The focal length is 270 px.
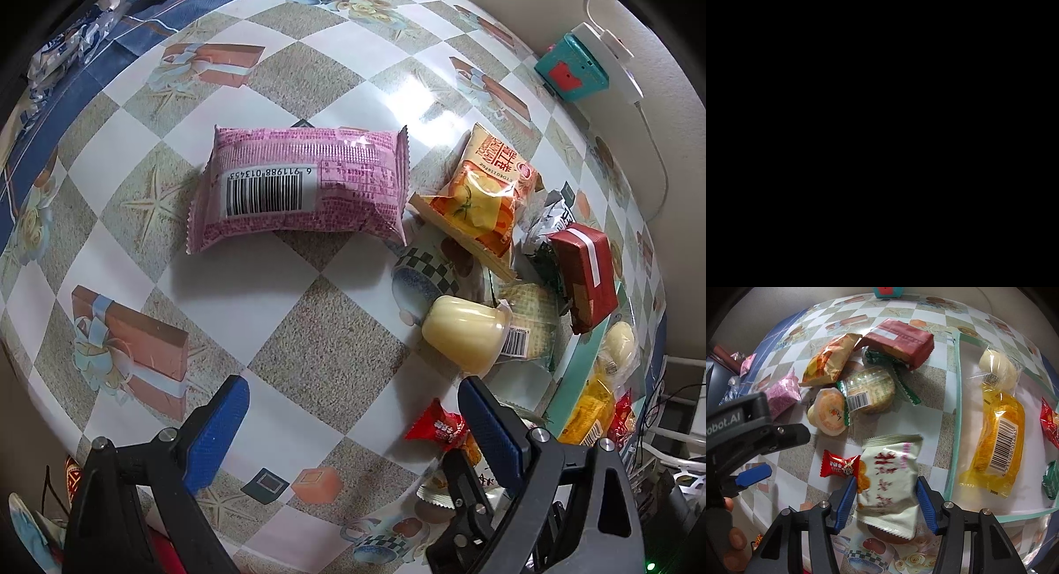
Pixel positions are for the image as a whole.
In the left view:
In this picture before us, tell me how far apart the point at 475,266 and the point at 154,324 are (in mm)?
189

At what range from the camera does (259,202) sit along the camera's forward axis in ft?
0.322

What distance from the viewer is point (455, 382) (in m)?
0.156

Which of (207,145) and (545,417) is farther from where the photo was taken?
(545,417)

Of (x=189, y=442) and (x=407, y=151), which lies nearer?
(x=189, y=442)

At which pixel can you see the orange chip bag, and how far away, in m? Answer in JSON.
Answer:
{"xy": [479, 203], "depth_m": 0.120}

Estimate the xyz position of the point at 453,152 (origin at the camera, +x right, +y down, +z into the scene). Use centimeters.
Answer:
(6.9, -10.2, 15.3)

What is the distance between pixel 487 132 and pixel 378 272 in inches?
5.05

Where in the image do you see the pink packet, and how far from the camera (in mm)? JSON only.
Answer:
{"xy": [300, 190], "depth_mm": 99}

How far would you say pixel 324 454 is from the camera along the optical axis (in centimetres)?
13.7

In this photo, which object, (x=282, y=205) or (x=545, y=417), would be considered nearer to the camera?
(x=282, y=205)

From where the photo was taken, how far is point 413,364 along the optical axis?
148 mm

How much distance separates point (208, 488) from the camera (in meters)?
0.120

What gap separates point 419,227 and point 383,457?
0.138 m

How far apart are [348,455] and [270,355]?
0.244ft

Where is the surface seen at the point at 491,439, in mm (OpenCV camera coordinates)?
(48, 47, 76)

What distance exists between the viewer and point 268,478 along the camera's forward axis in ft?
0.424

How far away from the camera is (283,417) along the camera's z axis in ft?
0.434

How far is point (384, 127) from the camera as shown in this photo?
0.466 ft
